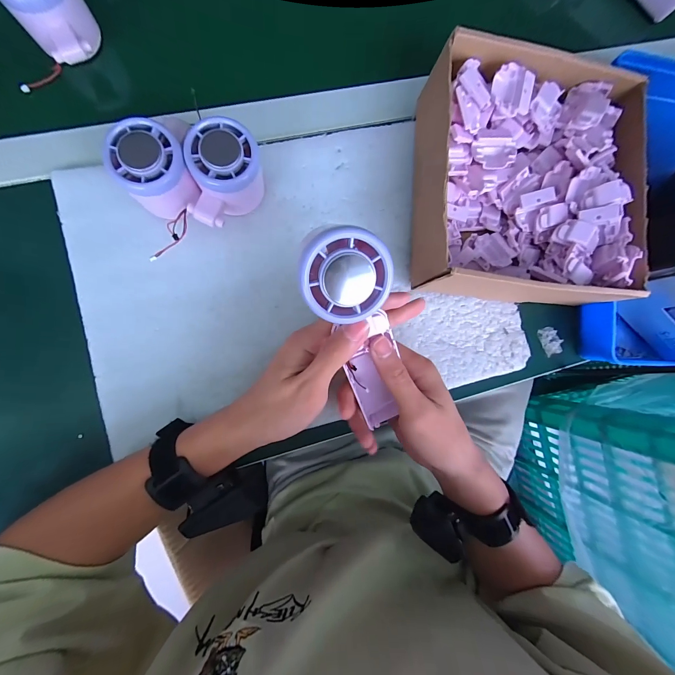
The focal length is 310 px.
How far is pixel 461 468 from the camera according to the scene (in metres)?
0.238

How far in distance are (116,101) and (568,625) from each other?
628mm

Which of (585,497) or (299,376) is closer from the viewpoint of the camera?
(299,376)

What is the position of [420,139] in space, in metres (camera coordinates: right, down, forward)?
(0.081, -0.194, 0.303)

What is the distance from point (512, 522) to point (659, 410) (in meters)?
0.347

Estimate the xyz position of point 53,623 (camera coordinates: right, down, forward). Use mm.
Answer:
(-176, 177, 186)

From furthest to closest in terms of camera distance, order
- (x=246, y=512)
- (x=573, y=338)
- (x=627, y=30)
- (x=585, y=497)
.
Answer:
(x=585, y=497)
(x=627, y=30)
(x=573, y=338)
(x=246, y=512)

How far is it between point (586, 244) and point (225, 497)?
1.265 ft

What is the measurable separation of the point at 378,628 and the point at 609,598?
252 millimetres

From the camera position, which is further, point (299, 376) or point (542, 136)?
point (542, 136)

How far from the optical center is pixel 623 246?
273 mm

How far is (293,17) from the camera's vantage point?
0.503 metres

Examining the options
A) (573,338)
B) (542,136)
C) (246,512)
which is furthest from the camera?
(573,338)

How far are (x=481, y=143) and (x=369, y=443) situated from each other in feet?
0.919

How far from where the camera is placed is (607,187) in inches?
10.63

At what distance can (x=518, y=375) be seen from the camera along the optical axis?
319 millimetres

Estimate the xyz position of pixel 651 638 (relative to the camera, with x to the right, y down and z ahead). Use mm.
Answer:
(427, 411, 408)

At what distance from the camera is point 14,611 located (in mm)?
183

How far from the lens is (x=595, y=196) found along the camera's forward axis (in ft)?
0.895

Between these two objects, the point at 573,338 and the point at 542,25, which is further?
the point at 542,25

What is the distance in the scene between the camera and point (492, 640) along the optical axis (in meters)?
0.218

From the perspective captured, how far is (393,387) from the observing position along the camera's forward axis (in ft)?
0.718

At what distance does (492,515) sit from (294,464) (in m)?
0.272
